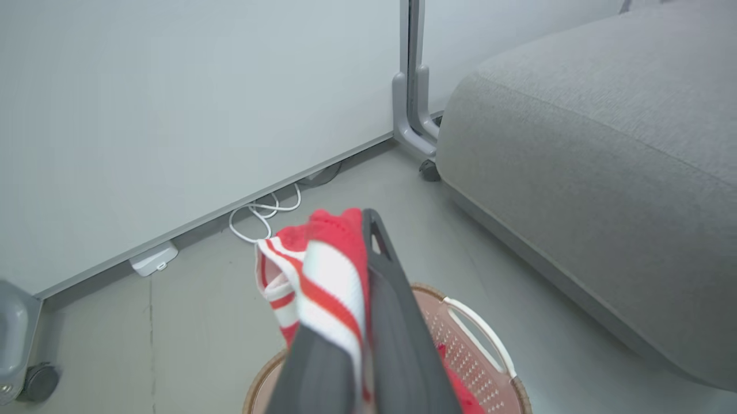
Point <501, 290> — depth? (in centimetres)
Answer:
54.4 centimetres.
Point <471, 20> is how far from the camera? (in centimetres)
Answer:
75.8 centimetres.
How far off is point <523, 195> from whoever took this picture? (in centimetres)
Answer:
43.7 centimetres.
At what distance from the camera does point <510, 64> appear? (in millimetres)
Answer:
455 millimetres.
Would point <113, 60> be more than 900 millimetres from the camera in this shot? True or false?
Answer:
False.
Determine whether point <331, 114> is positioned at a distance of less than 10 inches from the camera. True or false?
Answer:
False.
